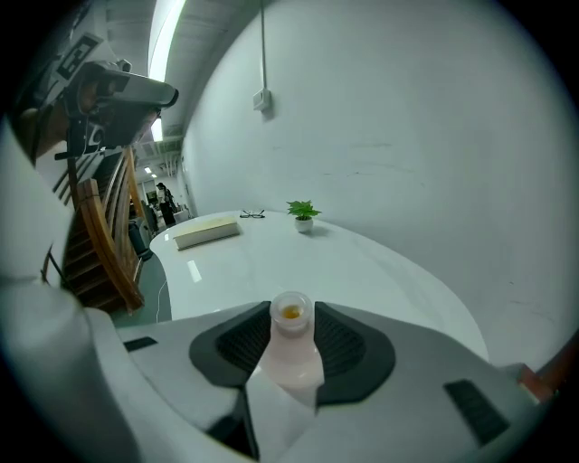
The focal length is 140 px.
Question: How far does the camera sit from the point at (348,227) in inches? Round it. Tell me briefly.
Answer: Roughly 18 inches.

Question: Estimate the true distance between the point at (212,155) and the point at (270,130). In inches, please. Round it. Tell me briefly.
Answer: Estimated: 39 inches.

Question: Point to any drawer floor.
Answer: I can't find the drawer floor in this picture.

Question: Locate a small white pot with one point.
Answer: (304,224)

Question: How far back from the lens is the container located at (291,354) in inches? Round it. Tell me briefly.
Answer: It's about 5 inches away.

